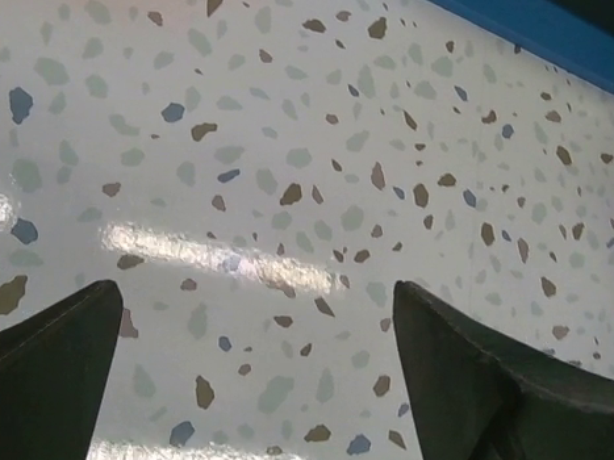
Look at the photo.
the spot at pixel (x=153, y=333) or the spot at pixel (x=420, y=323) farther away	The spot at pixel (x=153, y=333).
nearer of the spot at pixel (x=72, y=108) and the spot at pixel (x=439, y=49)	The spot at pixel (x=72, y=108).
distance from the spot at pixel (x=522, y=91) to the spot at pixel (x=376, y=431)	325mm.
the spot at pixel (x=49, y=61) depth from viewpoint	293mm.
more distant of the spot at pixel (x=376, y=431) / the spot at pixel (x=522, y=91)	The spot at pixel (x=522, y=91).
